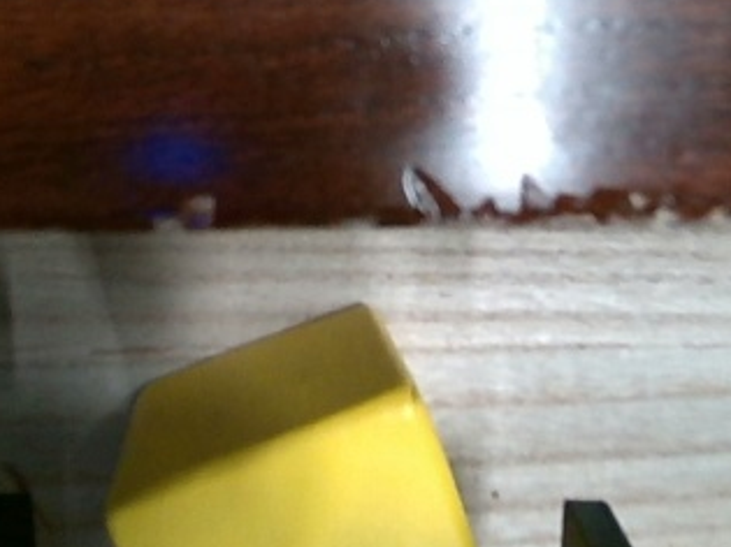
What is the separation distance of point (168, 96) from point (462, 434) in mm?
125

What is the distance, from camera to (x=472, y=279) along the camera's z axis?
7.13 inches

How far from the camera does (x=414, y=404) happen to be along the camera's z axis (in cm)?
13.6

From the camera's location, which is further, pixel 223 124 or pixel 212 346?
pixel 212 346

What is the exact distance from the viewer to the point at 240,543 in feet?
0.440

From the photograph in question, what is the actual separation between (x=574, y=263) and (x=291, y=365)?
0.063m

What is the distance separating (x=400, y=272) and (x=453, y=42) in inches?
3.90

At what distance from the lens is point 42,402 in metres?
0.175

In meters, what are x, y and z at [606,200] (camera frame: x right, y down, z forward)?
(0.023, -0.007, 0.086)

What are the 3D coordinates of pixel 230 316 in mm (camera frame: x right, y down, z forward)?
(-26, 8, 176)

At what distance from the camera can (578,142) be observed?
0.085m

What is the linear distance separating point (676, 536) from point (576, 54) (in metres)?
0.149

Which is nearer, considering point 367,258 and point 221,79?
point 221,79

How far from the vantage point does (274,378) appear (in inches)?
6.14

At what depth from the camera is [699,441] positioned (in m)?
0.196

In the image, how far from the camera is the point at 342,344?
16.1 cm

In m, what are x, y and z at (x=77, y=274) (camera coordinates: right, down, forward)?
(-0.054, 0.000, 0.170)

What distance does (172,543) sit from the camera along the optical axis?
0.435ft

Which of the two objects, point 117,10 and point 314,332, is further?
point 314,332

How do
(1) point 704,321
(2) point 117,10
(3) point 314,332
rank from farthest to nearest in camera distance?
1. (1) point 704,321
2. (3) point 314,332
3. (2) point 117,10

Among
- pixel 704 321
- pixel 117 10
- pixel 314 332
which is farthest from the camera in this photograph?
pixel 704 321

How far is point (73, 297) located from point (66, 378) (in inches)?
0.63
